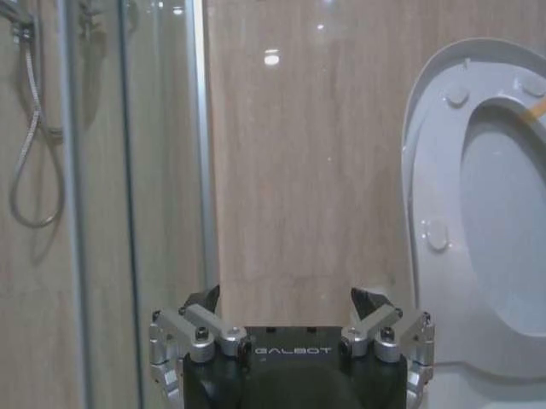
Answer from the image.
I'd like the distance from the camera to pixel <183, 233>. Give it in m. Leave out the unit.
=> 0.699
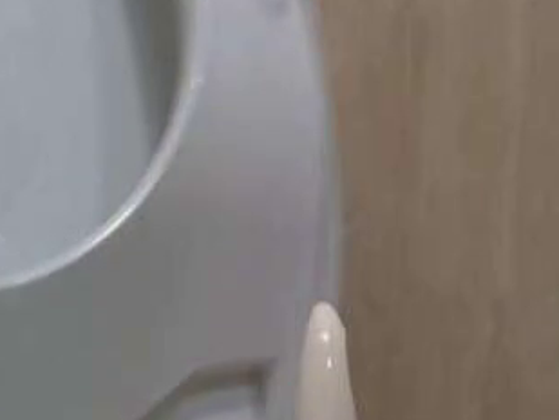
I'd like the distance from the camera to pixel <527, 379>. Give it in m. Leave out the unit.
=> 0.588
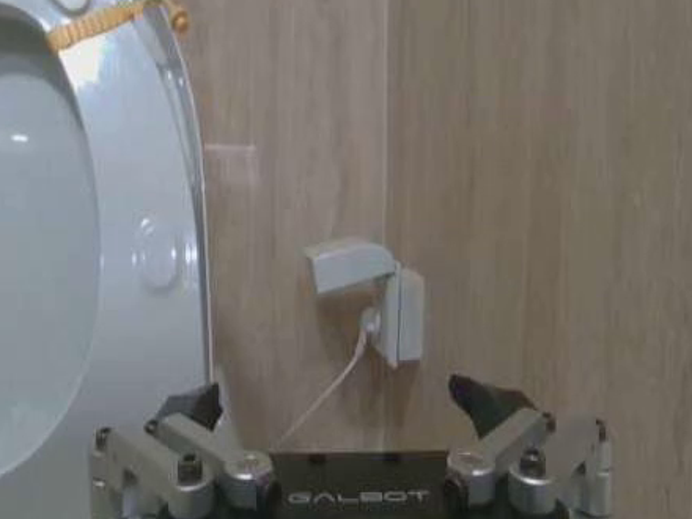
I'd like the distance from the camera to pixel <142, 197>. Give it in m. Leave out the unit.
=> 0.421
